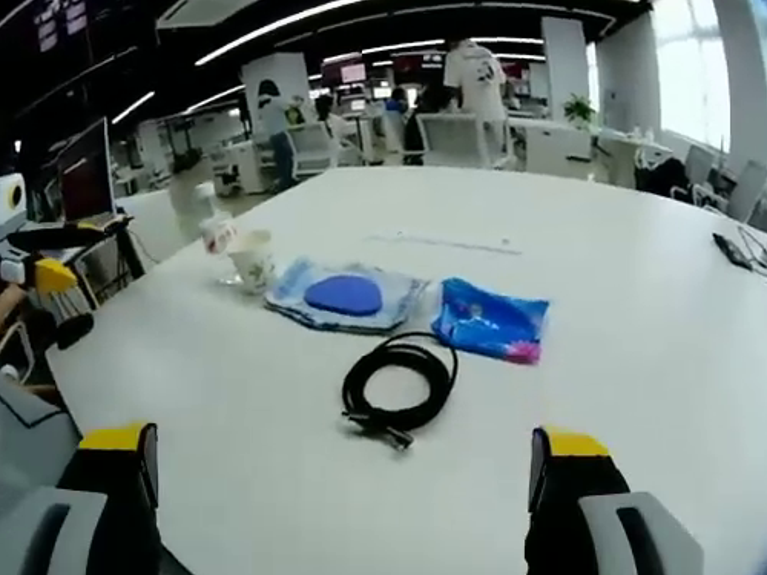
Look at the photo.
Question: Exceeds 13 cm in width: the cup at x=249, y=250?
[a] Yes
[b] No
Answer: b

